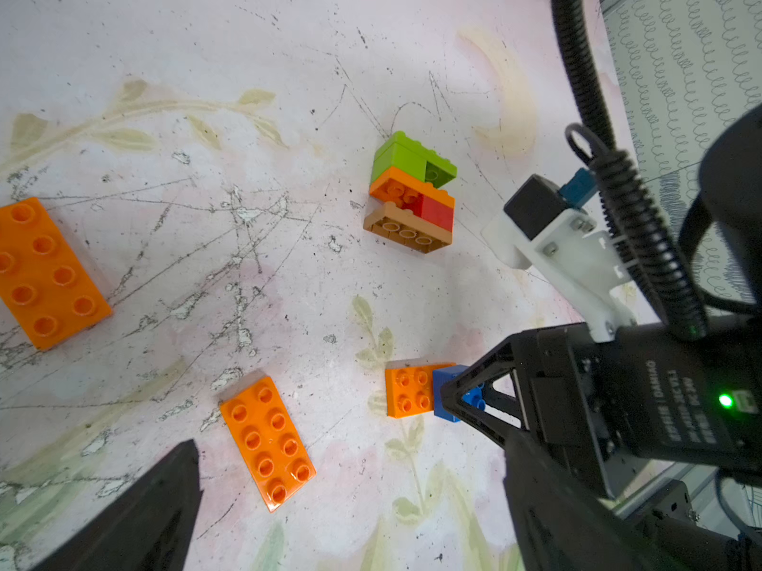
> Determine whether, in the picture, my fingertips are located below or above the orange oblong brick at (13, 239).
below
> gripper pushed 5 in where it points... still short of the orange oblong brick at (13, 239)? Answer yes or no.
no
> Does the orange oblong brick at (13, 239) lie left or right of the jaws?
left
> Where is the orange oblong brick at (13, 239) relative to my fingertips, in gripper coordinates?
left by 6.3 in, up by 1.4 in, forward by 3.1 in
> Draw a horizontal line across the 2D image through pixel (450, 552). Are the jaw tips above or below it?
above
